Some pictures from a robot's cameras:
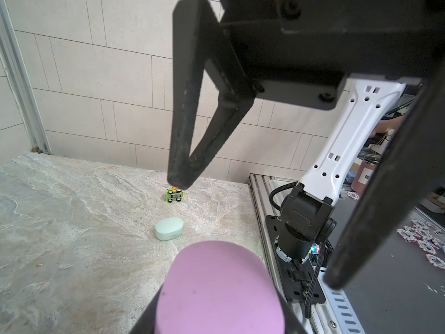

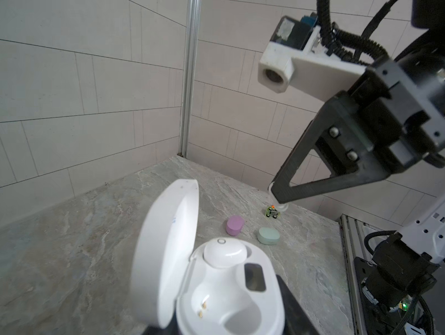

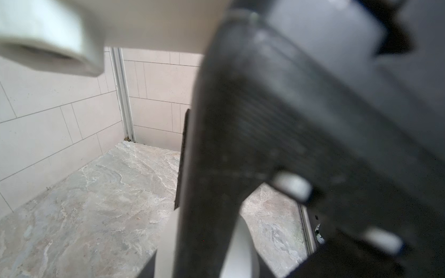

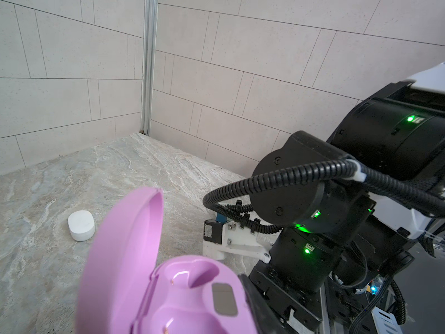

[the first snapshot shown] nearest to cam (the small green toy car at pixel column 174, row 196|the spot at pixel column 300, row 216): The spot at pixel column 300, row 216
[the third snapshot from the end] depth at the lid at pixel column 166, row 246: 6.5 centimeters
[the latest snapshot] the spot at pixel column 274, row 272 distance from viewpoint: 21.0 centimeters
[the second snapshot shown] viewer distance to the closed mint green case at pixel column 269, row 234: 48.9 centimeters
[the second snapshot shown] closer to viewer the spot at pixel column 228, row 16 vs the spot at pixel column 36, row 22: The spot at pixel column 36, row 22
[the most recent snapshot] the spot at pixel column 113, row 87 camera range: 63.7 centimeters
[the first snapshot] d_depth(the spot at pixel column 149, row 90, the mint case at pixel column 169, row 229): 17.6 centimeters
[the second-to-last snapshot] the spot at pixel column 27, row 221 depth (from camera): 37.7 centimeters
